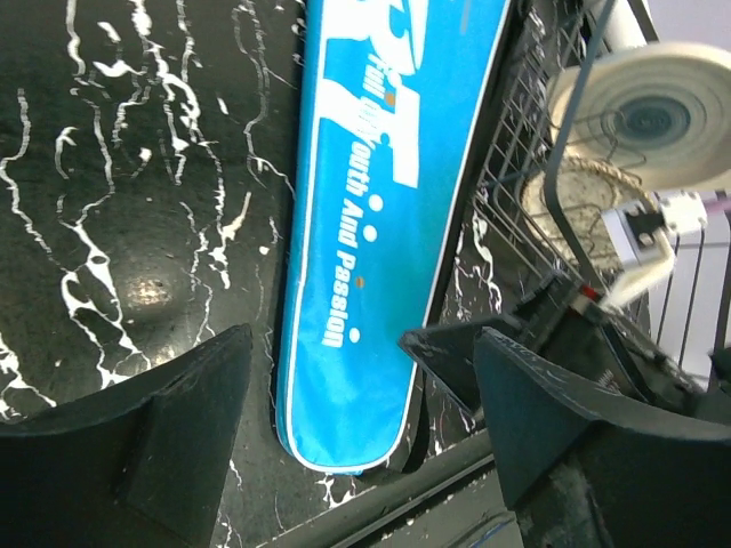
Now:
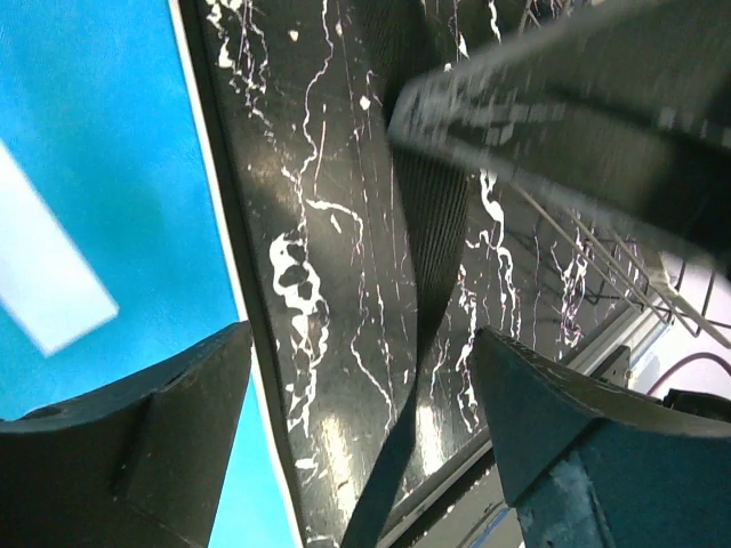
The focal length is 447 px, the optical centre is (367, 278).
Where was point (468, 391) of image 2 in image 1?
hidden
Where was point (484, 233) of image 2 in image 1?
[477, 268]
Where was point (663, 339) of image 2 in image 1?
hidden
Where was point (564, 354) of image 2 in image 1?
hidden
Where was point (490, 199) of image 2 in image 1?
[481, 244]
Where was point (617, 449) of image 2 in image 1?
on the gripper
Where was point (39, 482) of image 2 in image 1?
on the gripper
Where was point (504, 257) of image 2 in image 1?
[493, 290]
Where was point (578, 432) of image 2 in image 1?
on the gripper
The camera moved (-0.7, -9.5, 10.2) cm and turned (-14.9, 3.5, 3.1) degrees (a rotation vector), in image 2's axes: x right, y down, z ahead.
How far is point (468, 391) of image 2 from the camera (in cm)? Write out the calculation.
Match in image 1: hidden, so can't triangulate
Depth by eye ≈ 33.9 cm
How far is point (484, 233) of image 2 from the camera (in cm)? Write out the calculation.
Match in image 1: (477, 268)
Lens distortion: small
With the camera's turn undone = (477, 268) rotated by (14.9, -3.5, -3.1) degrees = (448, 144)
Parallax in y = 144 − 233 = -89 px
Pixels from centre = 144 − 278 = -134 px
Depth = (focal length × move down − pixels from centre × move ahead) / parallax = (447 × (-9.5) − (-134) × 10.2) / (-89) = (-4246.5 − (-1366.8)) / (-89) = -2879.7 / (-89) = 32.4 cm
